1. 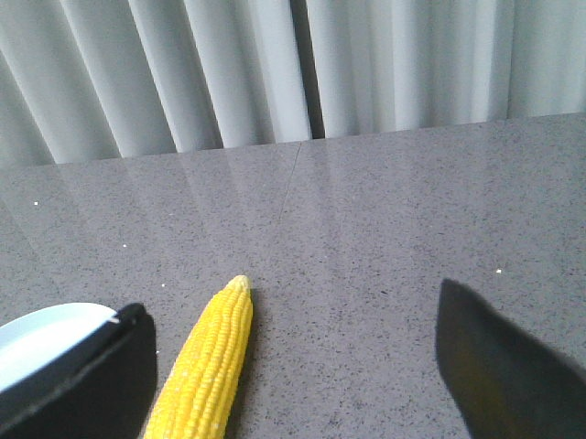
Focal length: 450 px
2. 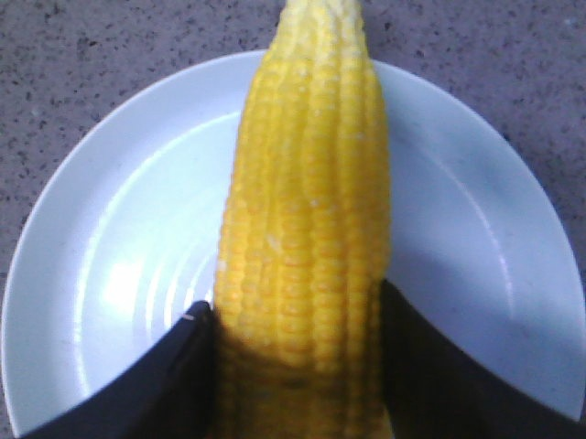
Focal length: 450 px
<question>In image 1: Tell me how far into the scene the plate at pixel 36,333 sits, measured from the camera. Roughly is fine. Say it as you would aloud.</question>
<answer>forty-four centimetres</answer>
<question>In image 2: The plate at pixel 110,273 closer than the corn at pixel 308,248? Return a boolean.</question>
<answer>false</answer>
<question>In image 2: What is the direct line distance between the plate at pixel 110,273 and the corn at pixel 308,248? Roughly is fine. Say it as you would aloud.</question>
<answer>nine centimetres</answer>
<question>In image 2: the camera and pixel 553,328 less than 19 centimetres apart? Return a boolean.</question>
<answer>true</answer>
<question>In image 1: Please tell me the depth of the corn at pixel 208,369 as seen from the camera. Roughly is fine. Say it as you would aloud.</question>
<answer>thirty-two centimetres</answer>
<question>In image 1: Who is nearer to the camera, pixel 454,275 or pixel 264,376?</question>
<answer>pixel 264,376</answer>
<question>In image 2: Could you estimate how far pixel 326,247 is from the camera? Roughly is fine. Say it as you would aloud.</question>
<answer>ten centimetres</answer>
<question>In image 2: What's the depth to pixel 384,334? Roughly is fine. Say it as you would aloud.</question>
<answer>ten centimetres</answer>
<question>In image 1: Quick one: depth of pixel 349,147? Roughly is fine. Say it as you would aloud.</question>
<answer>sixty-nine centimetres</answer>
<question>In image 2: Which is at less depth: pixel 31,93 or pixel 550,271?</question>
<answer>pixel 550,271</answer>
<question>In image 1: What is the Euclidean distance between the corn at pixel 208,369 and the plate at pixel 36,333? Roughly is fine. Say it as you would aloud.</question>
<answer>twenty-two centimetres</answer>
